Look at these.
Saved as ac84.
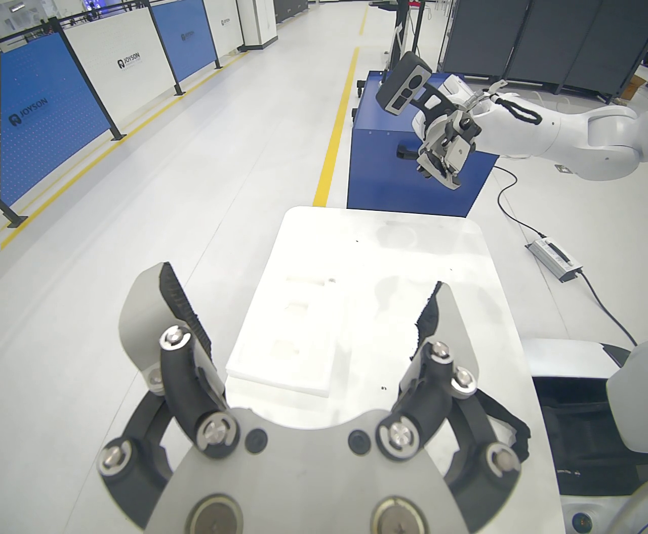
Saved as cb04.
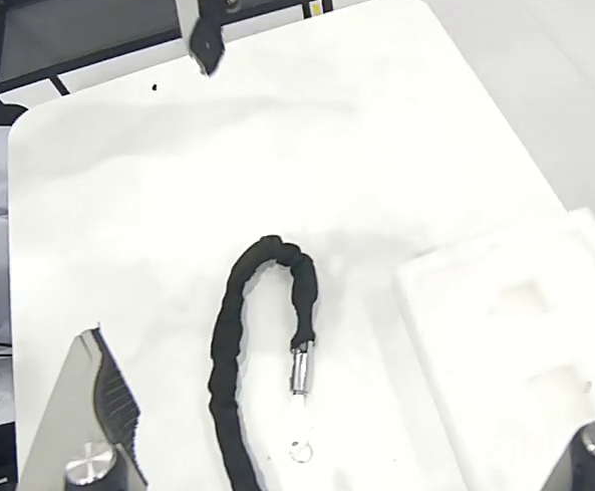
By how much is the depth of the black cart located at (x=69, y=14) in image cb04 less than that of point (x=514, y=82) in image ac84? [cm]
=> 184
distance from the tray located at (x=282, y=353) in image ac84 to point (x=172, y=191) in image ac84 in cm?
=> 202
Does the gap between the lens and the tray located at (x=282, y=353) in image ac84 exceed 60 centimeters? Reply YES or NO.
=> NO.
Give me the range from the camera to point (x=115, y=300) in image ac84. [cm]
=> 136
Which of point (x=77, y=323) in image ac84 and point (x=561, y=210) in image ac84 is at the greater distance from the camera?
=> point (x=561, y=210) in image ac84
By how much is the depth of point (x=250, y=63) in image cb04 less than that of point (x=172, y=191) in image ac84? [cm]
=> 129
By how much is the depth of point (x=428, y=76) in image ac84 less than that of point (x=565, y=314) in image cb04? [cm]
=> 10
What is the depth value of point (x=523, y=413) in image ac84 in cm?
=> 41
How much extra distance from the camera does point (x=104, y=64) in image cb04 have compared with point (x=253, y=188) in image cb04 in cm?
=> 120
